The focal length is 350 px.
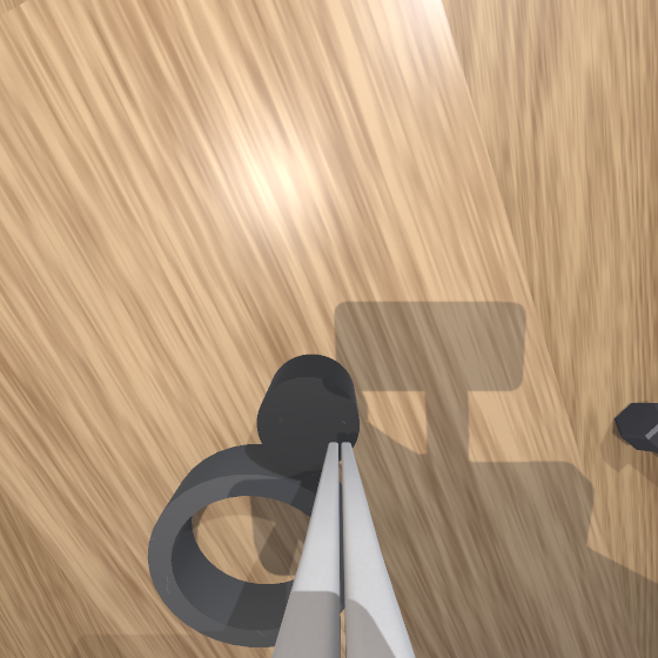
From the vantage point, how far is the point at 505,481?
0.580 ft

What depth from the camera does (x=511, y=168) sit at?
0.144 m

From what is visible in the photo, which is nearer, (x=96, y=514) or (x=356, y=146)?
(x=356, y=146)

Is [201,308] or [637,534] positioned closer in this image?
[201,308]

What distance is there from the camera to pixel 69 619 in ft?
0.657

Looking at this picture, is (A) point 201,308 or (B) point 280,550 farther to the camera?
(B) point 280,550

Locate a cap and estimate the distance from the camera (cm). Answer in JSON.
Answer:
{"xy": [308, 411], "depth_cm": 13.7}

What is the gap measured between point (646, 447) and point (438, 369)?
97mm

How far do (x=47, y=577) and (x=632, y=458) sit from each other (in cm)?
31.8

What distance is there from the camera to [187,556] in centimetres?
17.6

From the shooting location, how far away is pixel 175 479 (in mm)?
178

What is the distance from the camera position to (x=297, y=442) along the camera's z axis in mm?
140

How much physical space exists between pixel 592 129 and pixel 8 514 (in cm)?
33.2

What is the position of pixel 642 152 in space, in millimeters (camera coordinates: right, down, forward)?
(128, -72, 142)

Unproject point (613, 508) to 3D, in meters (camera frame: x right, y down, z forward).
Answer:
(0.148, 0.093, 0.180)

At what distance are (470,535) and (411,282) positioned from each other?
5.47 inches

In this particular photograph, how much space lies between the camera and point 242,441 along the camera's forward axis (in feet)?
0.568

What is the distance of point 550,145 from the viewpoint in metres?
0.142
